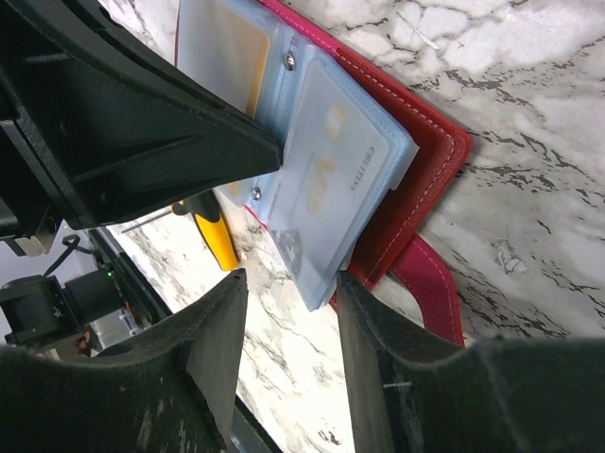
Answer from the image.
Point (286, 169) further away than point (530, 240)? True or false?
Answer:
True
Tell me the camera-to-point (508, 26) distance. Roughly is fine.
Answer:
Looks like 0.09 m.
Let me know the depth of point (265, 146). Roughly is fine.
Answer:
I'd estimate 0.16 m.
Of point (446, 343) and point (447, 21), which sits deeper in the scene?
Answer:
The farther one is point (447, 21).
